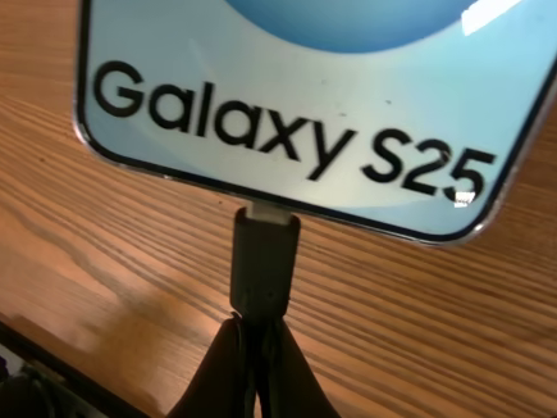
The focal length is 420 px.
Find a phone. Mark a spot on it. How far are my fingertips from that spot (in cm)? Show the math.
Where the fingertips would meet: at (254, 338), depth ≈ 9.5 cm
Phone: at (324, 85), depth ≈ 6.1 cm
Ahead = object depth - fingertip depth = 6.1 - 9.5 = -3.4 cm
Right of the fingertips ≈ 1.0 cm
Down from the fingertips ≈ -5.0 cm
Distance = √(ahead² + right² + down²) = √((-3.4)² + 1.0² + (-5.0)²) = 6.1 cm
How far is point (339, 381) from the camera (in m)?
0.28
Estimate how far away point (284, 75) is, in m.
0.06
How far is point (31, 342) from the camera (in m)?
0.42
